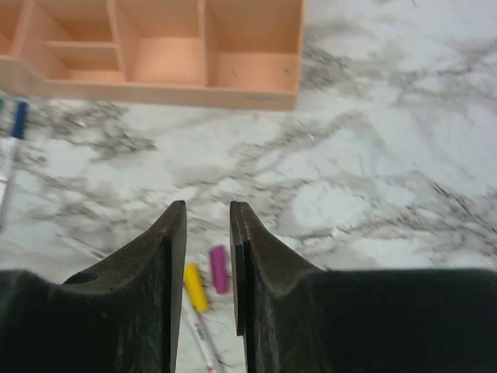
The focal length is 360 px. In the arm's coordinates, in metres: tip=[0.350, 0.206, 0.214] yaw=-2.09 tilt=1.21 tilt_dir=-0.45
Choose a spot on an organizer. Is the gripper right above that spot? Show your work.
Organizer: at (29, 29)
Going straight down, the gripper lands at: (255, 248)
Offset right in the picture ≈ -0.185 m
Offset up in the picture ≈ 0.187 m
Picture right, in the arm's axes = (cos(yaw), sin(yaw)) = (cos(-2.09), sin(-2.09)) = (-0.496, -0.868)
Picture up, in the arm's axes = (-sin(yaw), cos(yaw)) = (0.868, -0.496)
Move = offset right · picture right + offset up · picture up = -0.185 · (-0.496, -0.868) + 0.187 · (0.868, -0.496) = (0.254, 0.068) m
Target = tip + move = (0.350, 0.206) + (0.254, 0.068) = (0.604, 0.274) m
Distance to move = √(0.254² + 0.068²) = 0.263 m
Lined up (within 0.02 m)? 0.263 ≥ 0.02, so no
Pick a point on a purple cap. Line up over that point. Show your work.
Purple cap: at (218, 257)
Going straight down, the gripper lands at: (255, 248)
Offset right in the picture ≈ -0.032 m
Offset up in the picture ≈ -0.009 m
Picture right, in the arm's axes = (cos(yaw), sin(yaw)) = (cos(-2.09), sin(-2.09)) = (-0.496, -0.868)
Picture up, in the arm's axes = (-sin(yaw), cos(yaw)) = (0.868, -0.496)
Move = offset right · picture right + offset up · picture up = -0.032 · (-0.496, -0.868) + (-0.009) · (0.868, -0.496) = (0.008, 0.032) m
Target = tip + move = (0.350, 0.206) + (0.008, 0.032) = (0.358, 0.238) m
Distance to move = √(0.008² + 0.032²) = 0.033 m
Lined up to begin with (within 0.02 m)? 0.033 ≥ 0.02, so no
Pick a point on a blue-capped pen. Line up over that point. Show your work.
Blue-capped pen: at (17, 129)
Going straight down, the gripper lands at: (255, 248)
Offset right in the picture ≈ -0.248 m
Offset up in the picture ≈ 0.128 m
Picture right, in the arm's axes = (cos(yaw), sin(yaw)) = (cos(-2.09), sin(-2.09)) = (-0.496, -0.868)
Picture up, in the arm's axes = (-sin(yaw), cos(yaw)) = (0.868, -0.496)
Move = offset right · picture right + offset up · picture up = -0.248 · (-0.496, -0.868) + 0.128 · (0.868, -0.496) = (0.234, 0.152) m
Target = tip + move = (0.350, 0.206) + (0.234, 0.152) = (0.584, 0.358) m
Distance to move = √(0.234² + 0.152²) = 0.279 m
Lined up to begin with (within 0.02 m)? 0.279 ≥ 0.02, so no
